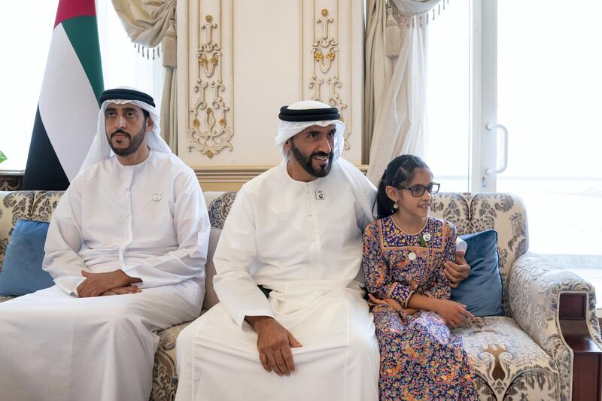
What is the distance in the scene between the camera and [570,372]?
193 cm

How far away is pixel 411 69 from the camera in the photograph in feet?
11.1

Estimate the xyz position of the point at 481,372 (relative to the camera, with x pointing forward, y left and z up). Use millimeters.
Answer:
(1907, -636, -605)

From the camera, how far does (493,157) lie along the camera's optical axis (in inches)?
143

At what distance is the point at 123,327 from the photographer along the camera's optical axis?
81.5 inches

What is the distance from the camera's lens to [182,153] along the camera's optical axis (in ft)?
11.4

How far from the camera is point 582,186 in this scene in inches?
144

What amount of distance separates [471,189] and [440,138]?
1.34ft

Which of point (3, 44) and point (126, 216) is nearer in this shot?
point (126, 216)

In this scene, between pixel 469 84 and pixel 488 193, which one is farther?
pixel 469 84

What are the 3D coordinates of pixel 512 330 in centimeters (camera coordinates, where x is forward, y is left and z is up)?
(221, -87, -53)

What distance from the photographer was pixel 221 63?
342 centimetres

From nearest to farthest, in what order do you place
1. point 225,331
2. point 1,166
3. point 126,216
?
point 225,331 → point 126,216 → point 1,166

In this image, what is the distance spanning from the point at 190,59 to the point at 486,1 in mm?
1997

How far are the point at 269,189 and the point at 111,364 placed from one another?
94 cm

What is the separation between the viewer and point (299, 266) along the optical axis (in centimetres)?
225

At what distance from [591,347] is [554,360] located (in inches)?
5.4

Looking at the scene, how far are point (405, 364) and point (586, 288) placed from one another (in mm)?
778

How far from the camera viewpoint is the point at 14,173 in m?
3.57

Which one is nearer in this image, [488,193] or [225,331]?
[225,331]

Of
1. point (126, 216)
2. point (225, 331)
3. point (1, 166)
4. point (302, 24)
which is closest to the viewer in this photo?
point (225, 331)

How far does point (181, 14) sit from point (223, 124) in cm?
75

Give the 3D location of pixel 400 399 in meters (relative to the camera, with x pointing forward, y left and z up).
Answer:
(1.83, -0.34, -0.68)
